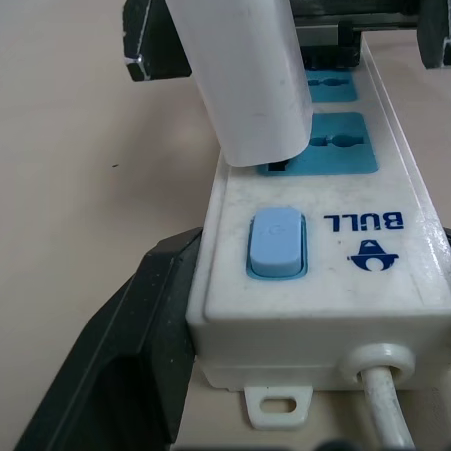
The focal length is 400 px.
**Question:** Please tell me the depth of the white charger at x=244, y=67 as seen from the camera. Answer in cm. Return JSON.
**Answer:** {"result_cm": 8}

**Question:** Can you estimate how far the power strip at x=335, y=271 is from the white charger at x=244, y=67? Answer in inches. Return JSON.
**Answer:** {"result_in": 2}

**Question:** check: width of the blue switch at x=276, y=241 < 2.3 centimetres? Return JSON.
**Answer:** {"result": true}

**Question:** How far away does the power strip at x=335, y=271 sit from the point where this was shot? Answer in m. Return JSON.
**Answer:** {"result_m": 0.08}

